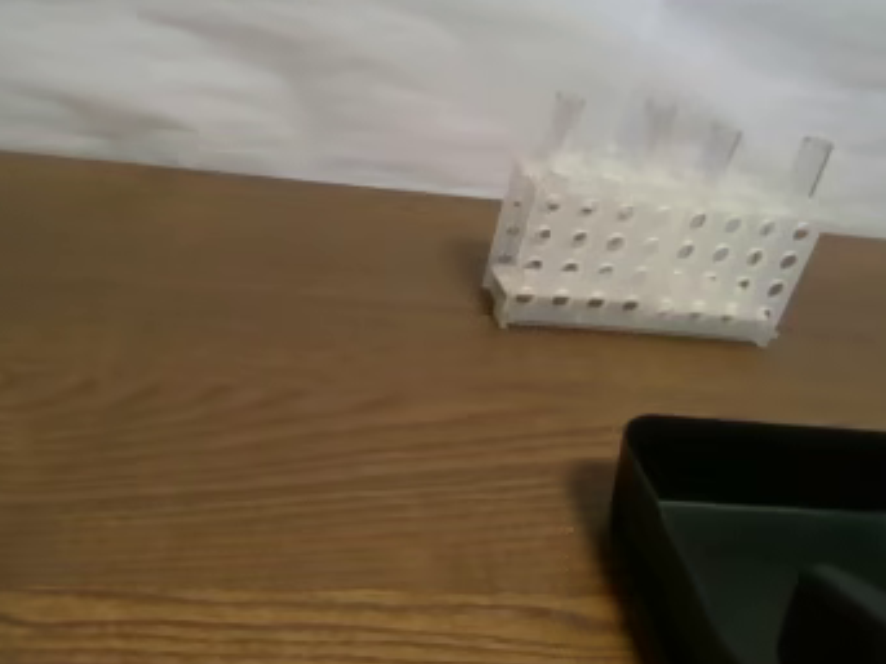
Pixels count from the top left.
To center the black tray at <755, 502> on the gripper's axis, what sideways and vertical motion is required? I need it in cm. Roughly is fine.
Move the gripper 16 centimetres to the right and 18 centimetres down.

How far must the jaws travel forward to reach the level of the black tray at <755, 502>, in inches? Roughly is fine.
About 10 inches along the axis.

